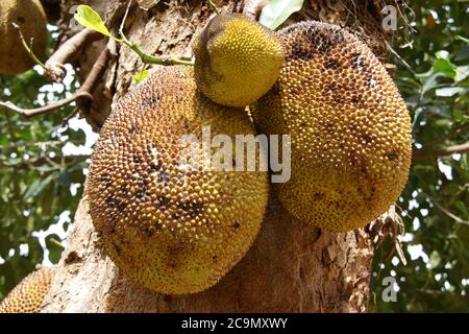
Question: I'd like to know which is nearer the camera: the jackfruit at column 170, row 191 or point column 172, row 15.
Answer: the jackfruit at column 170, row 191

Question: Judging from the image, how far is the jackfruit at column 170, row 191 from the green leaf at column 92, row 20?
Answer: approximately 0.39 metres

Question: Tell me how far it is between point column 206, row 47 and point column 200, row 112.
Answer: approximately 0.10 metres

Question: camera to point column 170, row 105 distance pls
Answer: approximately 1.52 metres

